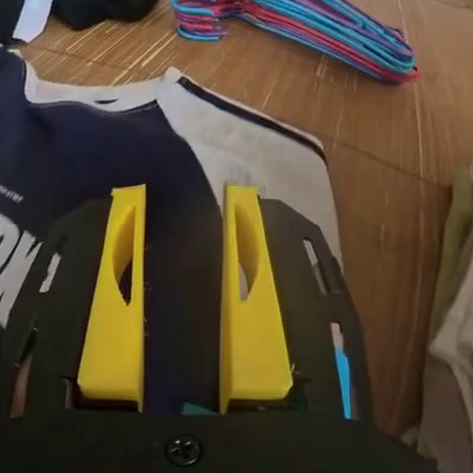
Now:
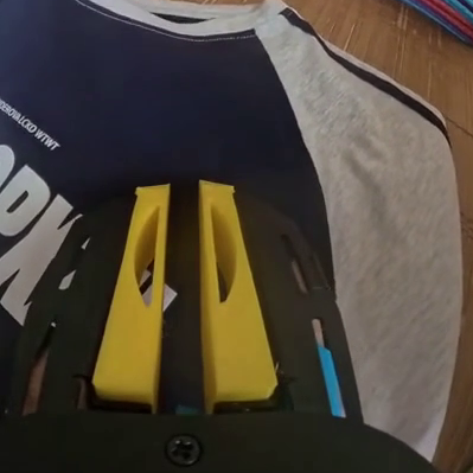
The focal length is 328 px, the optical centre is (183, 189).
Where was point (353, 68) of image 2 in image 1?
[269, 121]
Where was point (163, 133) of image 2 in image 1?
[111, 187]
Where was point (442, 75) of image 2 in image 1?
[357, 114]
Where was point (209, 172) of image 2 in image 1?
hidden
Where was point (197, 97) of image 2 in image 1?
[138, 157]
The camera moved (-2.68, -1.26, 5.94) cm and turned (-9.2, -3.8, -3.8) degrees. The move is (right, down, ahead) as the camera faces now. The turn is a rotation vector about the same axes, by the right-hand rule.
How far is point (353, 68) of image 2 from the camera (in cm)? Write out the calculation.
Match in image 1: (269, 121)
Lens distortion: too large to triangulate
Estimated depth ~ 23.5 cm
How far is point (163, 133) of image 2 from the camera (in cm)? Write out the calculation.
Match in image 1: (111, 187)
Lens distortion: small
Without the rotation = (111, 187) rotated by (9.2, 3.8, 3.8) degrees = (135, 130)
Shift in x = 135 - 163 = -28 px
Pixels from centre = 135 - 183 = -48 px
Depth = (focal length * move right - pixels from centre * move ahead) / shift = (328 * (-2.68) - (-48) * 5.94) / (-28) = (-879.04 - (-285.12)) / (-28) = -593.92 / (-28) = 21.2 cm
